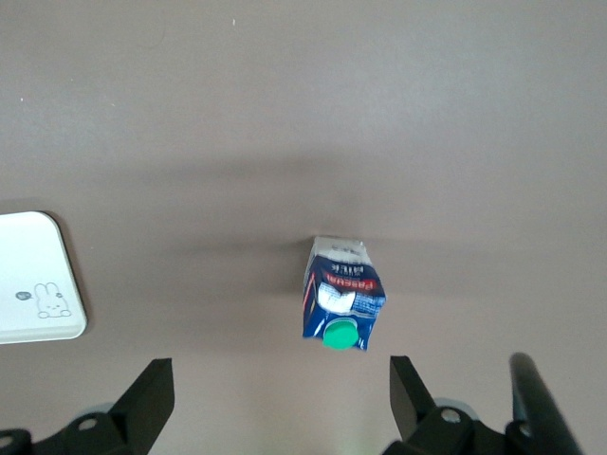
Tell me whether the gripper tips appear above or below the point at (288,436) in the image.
above
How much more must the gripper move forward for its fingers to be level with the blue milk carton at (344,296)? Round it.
about 0.17 meters
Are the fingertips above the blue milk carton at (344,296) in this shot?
no
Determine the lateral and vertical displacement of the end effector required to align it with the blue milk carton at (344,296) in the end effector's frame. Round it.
right 0.05 meters, then down 0.02 meters
